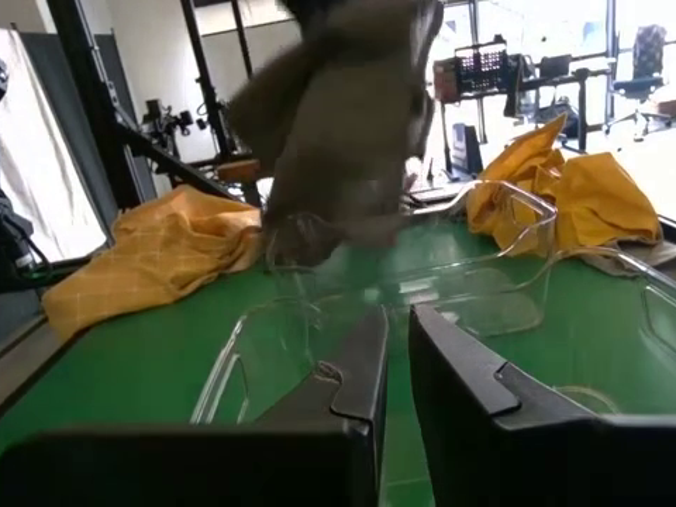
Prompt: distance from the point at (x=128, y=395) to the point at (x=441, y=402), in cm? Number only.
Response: 43.8

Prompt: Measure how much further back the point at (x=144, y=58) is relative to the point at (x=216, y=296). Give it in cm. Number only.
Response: 290.7

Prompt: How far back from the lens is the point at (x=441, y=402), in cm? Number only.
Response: 8.0

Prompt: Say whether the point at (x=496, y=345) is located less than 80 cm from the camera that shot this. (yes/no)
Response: yes

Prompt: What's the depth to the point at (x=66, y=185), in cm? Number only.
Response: 354.9

